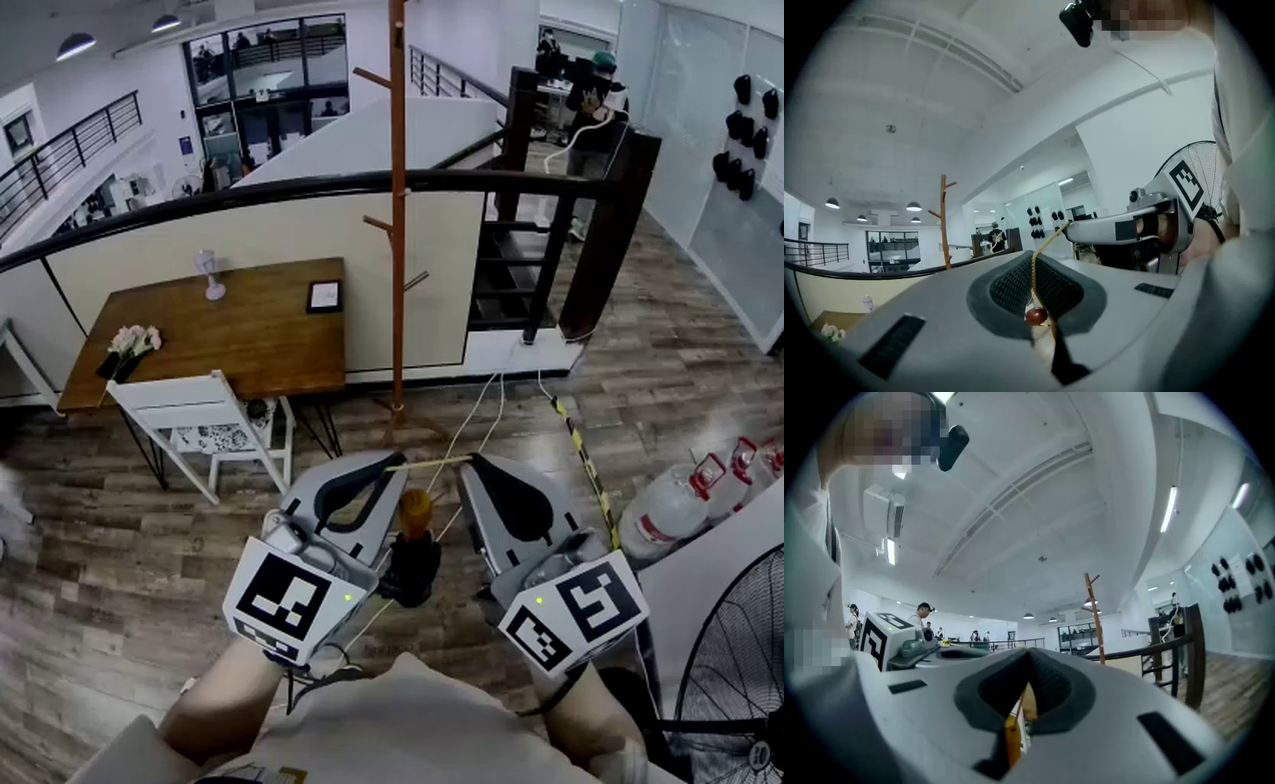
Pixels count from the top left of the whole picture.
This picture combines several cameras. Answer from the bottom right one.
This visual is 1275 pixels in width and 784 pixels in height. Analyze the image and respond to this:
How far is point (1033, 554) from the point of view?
349.9 centimetres

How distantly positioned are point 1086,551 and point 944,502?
3.869 metres

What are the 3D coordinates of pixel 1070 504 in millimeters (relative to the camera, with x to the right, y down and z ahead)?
(829, -1756, 2036)

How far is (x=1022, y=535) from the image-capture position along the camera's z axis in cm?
280.8

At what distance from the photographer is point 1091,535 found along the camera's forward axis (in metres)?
2.804

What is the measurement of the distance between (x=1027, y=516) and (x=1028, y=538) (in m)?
0.598

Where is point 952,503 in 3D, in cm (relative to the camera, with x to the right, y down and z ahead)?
(-147.3, -161.2, 163.3)

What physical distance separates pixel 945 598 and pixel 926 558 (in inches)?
68.93

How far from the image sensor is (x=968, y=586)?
460.2cm

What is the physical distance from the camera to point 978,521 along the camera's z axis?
2.034 m

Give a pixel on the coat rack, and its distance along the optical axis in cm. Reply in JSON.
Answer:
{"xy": [1096, 614], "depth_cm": 75.6}

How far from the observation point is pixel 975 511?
72.29 inches

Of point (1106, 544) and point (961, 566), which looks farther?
point (961, 566)

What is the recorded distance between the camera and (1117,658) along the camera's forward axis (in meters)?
0.818

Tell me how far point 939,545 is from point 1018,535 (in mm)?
2159

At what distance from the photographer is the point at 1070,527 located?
2.599m

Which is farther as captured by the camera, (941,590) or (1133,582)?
(941,590)

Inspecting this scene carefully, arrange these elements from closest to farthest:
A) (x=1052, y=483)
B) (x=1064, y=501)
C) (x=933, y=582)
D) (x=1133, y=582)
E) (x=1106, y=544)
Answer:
(x=1052, y=483) < (x=1064, y=501) < (x=1133, y=582) < (x=1106, y=544) < (x=933, y=582)
